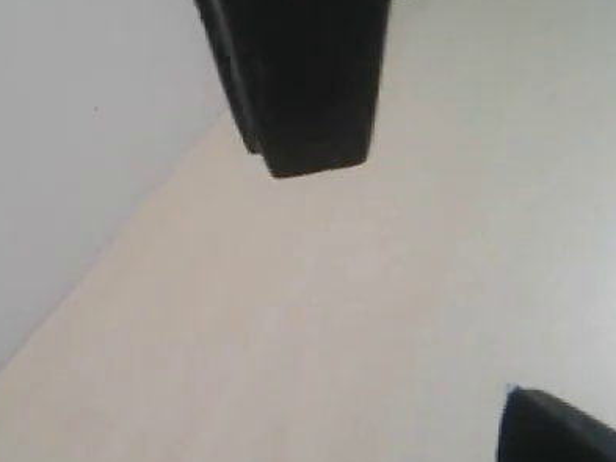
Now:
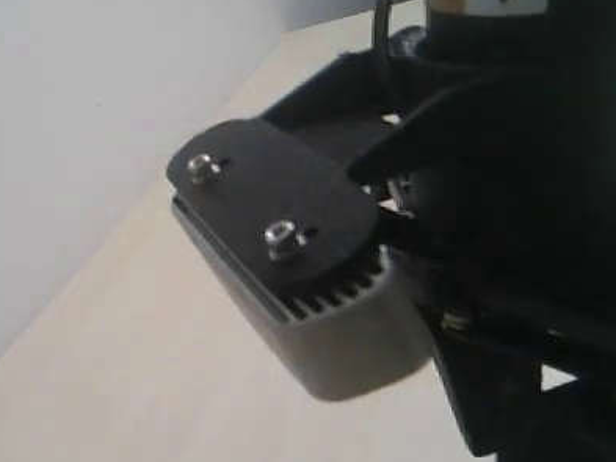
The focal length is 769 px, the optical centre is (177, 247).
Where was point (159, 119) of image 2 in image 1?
[160, 122]
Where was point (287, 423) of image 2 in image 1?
[292, 437]
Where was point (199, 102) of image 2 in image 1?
[203, 103]
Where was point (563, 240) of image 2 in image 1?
moved
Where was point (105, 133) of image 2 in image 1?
[103, 138]
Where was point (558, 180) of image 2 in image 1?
moved
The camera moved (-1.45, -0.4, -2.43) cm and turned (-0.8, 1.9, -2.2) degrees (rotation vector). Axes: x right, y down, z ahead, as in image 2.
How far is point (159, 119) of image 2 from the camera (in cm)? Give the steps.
Same point in image 1: (160, 122)
Lens distortion: small
Corrected for the turn = (160, 122) rotated by (0.8, -1.9, 2.2) degrees = (139, 110)
Disparity in x = 139 - 159 = -20 px
Pixels from centre = 139 - 177 = -38 px
Depth = (focal length * move right - pixels from centre * move ahead) / disparity = (769 * (-1.45) - (-38) * (-2.43)) / (-20) = (-1115.05 - 92.34) / (-20) = -1207.39 / (-20) = 60.4 cm
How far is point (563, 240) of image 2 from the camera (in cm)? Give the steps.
Same point in image 1: it moved, so can't triangulate
Depth ≈ 13.3 cm
